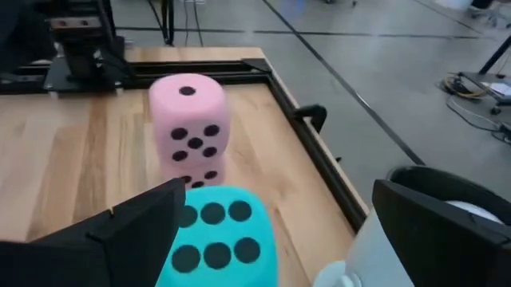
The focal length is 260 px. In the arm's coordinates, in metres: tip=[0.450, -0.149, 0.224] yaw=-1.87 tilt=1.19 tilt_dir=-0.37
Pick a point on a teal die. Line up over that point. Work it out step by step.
Teal die: at (222, 255)
Spot straight below the gripper: (253, 264)
Error right in the picture ≈ -0.020 m
Error up in the picture ≈ 0.004 m
Picture right, in the arm's axes = (cos(yaw), sin(yaw)) = (cos(-1.87), sin(-1.87)) = (-0.295, -0.956)
Picture up, in the arm's axes = (-sin(yaw), cos(yaw)) = (0.956, -0.295)
Move = error right * picture right + error up * picture up = -0.020 * (-0.295, -0.956) + 0.004 * (0.956, -0.295) = (0.010, 0.018) m
New position = tip + move = (0.450, -0.149) + (0.010, 0.018) = (0.460, -0.131) m
Distance to move = sqrt(0.010^2 + 0.018^2) = 0.021 m
Lined up before the move (within 0.02 m)? 0.021 >= 0.02, so no
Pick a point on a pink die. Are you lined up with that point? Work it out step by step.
Pink die: at (187, 95)
Spot straight below the gripper: (253, 264)
Error right in the picture ≈ -0.072 m
Error up in the picture ≈ 0.165 m
Picture right, in the arm's axes = (cos(yaw), sin(yaw)) = (cos(-1.87), sin(-1.87)) = (-0.295, -0.956)
Picture up, in the arm's axes = (-sin(yaw), cos(yaw)) = (0.956, -0.295)
Move = error right * picture right + error up * picture up = -0.072 * (-0.295, -0.956) + 0.165 * (0.956, -0.295) = (0.179, 0.020) m
New position = tip + move = (0.450, -0.149) + (0.179, 0.020) = (0.629, -0.129) m
Distance to move = sqrt(0.179^2 + 0.020^2) = 0.180 m
Lined up (within 0.02 m)? 0.180 >= 0.02, so no
